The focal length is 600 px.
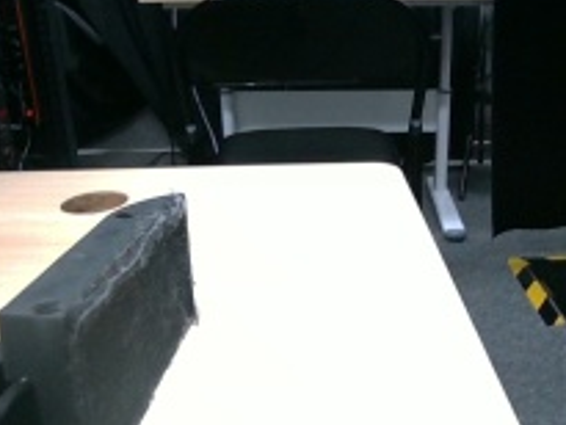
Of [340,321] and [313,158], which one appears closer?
[340,321]

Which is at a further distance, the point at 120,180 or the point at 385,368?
the point at 120,180

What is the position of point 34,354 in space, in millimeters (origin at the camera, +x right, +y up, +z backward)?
(-26, -15, -70)

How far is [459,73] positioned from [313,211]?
6.085ft

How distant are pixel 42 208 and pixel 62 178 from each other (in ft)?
0.247

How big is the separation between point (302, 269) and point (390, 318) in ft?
0.243

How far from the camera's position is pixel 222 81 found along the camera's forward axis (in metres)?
1.065

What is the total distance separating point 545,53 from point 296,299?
3.407ft

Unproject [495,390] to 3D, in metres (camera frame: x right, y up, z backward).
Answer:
(0.092, -0.077, -0.251)

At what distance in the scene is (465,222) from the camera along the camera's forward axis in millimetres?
1890

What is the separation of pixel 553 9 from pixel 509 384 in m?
0.756

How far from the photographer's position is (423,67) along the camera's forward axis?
1.054 meters

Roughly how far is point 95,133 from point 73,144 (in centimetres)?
61.2

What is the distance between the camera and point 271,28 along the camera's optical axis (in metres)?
0.989

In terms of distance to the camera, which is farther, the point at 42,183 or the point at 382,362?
the point at 42,183

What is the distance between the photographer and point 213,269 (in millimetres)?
374

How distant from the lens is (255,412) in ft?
0.830

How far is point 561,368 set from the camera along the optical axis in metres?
1.186

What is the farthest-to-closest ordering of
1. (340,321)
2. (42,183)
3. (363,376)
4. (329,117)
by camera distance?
(329,117) > (42,183) > (340,321) > (363,376)

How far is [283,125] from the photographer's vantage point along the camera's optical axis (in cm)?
212.6

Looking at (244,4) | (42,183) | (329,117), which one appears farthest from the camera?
(329,117)

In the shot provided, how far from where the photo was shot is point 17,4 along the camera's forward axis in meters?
2.133

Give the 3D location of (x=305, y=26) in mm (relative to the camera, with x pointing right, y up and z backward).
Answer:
(39, 309, -985)
